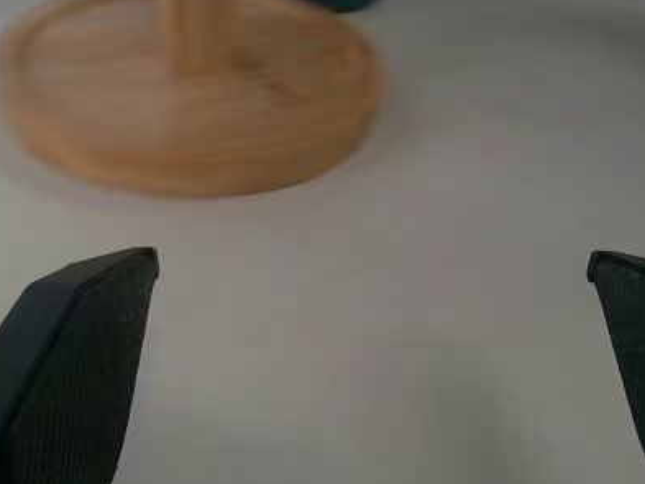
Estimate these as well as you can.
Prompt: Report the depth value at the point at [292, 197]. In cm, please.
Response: Approx. 19.8 cm.

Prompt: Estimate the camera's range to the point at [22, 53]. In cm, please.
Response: Approx. 21.0 cm.

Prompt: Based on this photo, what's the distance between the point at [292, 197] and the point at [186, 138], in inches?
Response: Approx. 1.4 in.

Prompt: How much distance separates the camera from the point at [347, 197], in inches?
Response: Approx. 8.0 in.

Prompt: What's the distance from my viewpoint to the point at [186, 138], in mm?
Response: Approx. 194 mm.

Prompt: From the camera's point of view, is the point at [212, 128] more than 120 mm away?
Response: Yes.

